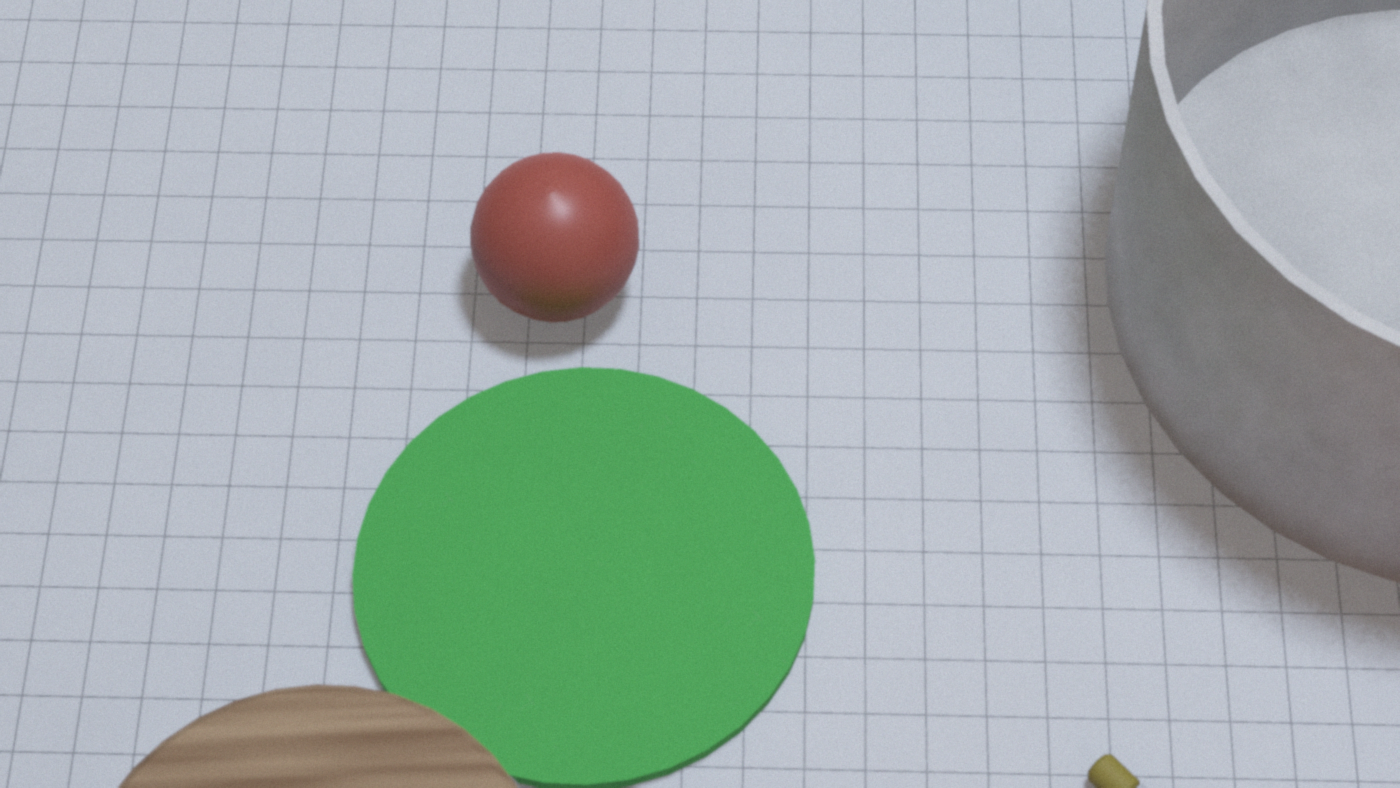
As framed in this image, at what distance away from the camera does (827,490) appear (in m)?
0.62

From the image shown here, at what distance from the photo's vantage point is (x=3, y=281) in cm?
65.0

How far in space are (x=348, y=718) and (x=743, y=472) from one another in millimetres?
177

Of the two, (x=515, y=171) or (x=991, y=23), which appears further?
(x=991, y=23)

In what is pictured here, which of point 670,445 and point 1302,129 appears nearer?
point 670,445

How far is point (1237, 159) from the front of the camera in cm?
66.0

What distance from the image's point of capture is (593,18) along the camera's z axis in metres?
0.69

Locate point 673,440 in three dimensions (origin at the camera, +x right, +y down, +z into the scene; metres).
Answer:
(-0.006, 0.011, 0.622)

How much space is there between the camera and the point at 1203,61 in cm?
66.4

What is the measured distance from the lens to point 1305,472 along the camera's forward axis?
0.58 m

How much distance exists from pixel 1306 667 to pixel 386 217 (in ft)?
0.80

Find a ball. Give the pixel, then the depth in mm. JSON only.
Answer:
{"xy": [554, 237], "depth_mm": 612}

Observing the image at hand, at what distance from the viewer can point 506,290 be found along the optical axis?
2.036 feet

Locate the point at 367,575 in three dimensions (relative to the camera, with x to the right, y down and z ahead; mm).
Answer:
(-75, 41, 606)

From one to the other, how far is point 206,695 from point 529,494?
85mm

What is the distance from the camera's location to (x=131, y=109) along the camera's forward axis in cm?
67.5

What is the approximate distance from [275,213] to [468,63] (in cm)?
6.4

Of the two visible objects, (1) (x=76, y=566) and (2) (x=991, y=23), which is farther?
(2) (x=991, y=23)
